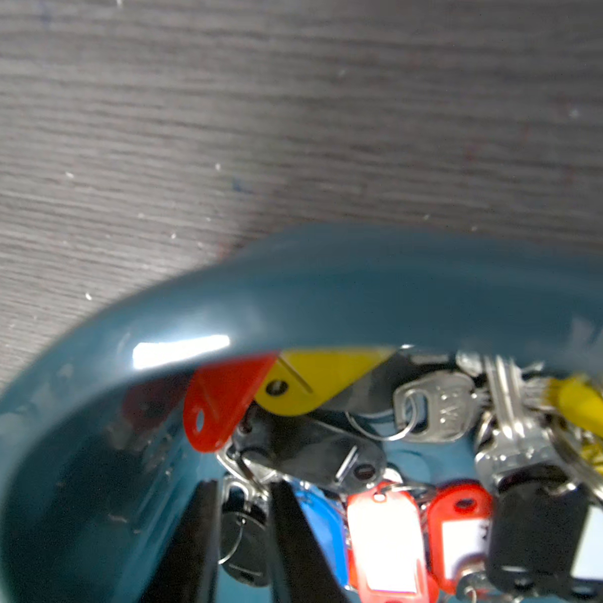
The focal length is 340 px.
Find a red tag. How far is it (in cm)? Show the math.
Location: (396, 579)
Opposite edges: (352, 558), (423, 541)
Apparent span = √((423 - 352)² + (558 - 541)²) = 73 px
Real span ≈ 2.4 cm
Distance = focal length × real span / apparent span = 340 × 2.4 / 73 = 11.2 cm
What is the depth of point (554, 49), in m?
0.063
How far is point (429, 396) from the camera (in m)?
0.092
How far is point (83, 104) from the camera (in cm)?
8.4
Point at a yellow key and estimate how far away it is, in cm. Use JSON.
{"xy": [309, 375], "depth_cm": 8.3}
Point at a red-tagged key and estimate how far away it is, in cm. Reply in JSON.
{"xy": [460, 509], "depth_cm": 10.6}
